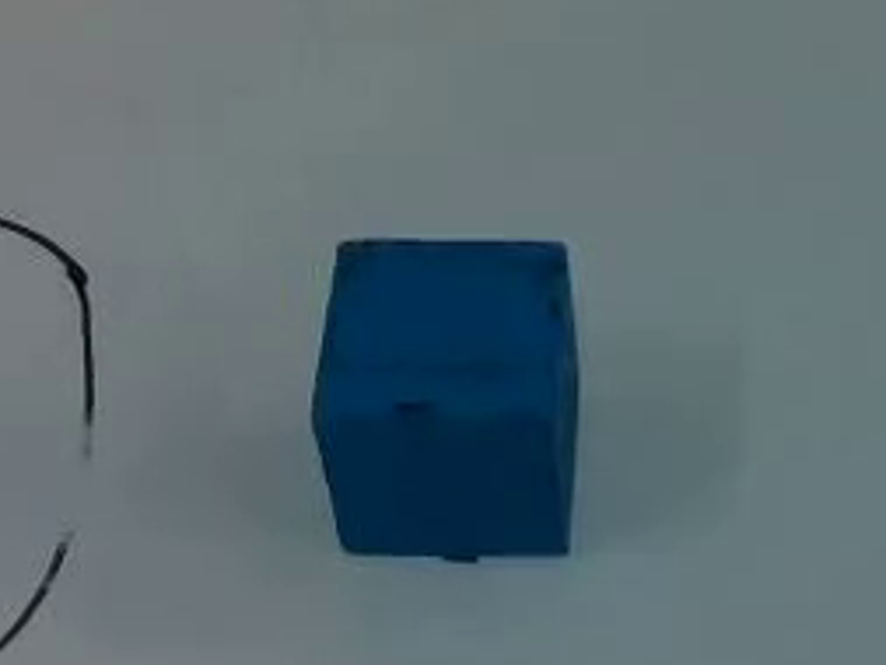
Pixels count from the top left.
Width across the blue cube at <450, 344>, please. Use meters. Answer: 0.05m.
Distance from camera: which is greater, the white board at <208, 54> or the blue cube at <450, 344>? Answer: The white board.
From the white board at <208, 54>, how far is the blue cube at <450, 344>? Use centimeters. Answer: 19cm.
